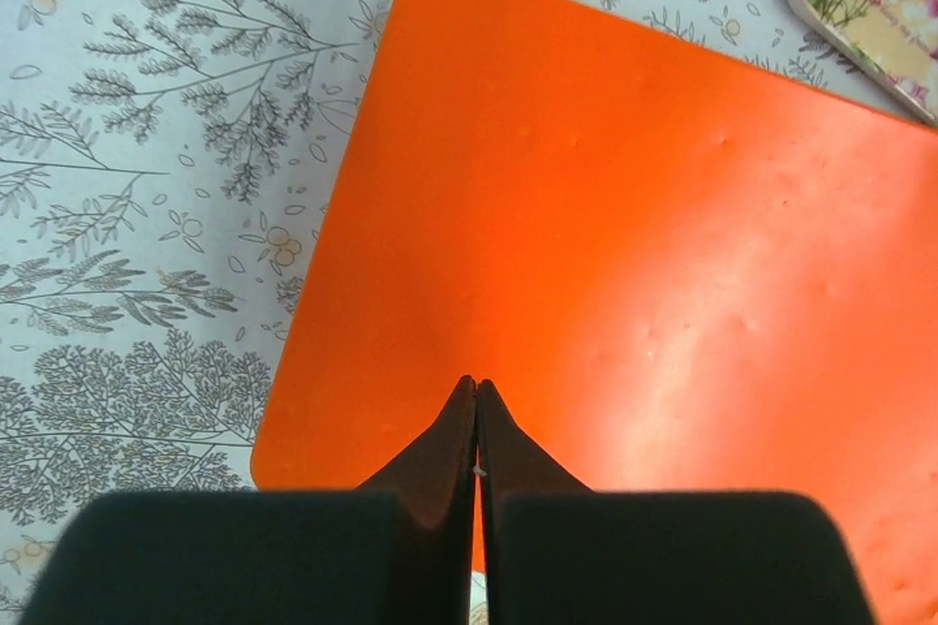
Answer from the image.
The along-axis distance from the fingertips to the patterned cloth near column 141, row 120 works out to 14 centimetres.
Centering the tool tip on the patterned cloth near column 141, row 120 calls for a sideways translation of 15 centimetres to the left.
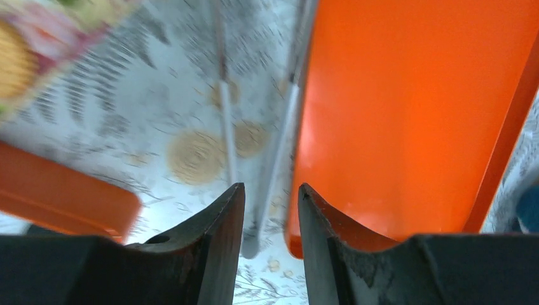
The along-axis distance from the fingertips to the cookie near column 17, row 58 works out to 7 centimetres.
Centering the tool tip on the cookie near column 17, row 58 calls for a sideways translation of 15 centimetres to the left.
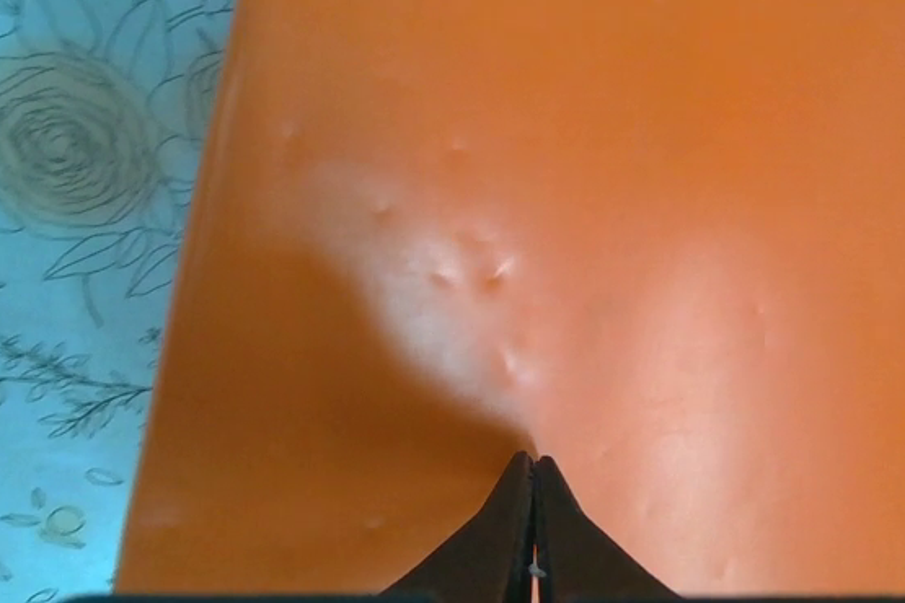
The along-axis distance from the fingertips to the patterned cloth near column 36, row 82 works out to 7 centimetres.
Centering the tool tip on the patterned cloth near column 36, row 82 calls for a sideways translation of 11 centimetres to the left.
